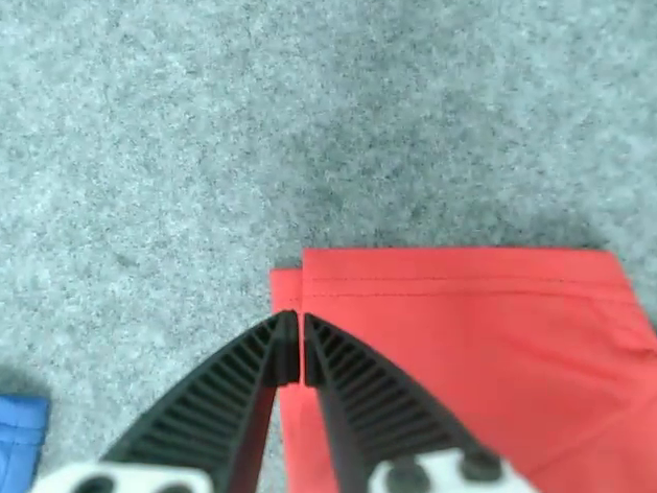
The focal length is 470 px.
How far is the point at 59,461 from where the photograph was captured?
19.1 cm

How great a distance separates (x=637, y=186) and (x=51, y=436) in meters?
0.241

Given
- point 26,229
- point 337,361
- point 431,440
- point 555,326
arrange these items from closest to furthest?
point 431,440
point 337,361
point 555,326
point 26,229

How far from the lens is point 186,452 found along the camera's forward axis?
0.080m

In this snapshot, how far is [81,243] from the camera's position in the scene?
0.620 ft

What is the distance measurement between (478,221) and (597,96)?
0.187ft

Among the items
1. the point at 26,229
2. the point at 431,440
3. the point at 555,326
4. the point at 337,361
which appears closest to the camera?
the point at 431,440

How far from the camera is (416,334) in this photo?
0.527 feet

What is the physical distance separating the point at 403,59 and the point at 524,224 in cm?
7.4

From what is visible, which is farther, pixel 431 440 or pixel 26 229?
pixel 26 229

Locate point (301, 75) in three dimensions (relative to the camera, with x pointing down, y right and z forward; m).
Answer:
(-0.064, -0.010, 0.177)

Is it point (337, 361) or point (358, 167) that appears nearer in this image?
point (337, 361)

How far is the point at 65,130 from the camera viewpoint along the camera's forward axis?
0.190m

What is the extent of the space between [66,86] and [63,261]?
7.0 cm

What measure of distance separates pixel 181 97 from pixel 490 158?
11.9cm

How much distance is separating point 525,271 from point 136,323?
0.481 feet

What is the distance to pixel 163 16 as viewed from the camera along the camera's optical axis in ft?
0.602

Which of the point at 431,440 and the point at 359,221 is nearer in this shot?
the point at 431,440

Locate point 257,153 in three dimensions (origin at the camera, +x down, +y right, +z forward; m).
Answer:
(-0.036, -0.027, 0.180)

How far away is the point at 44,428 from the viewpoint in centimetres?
18.9

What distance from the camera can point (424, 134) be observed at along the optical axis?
0.564ft

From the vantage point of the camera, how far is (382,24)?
17.2cm

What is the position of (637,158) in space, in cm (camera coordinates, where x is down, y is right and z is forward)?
(-3.0, 10.5, 16.1)
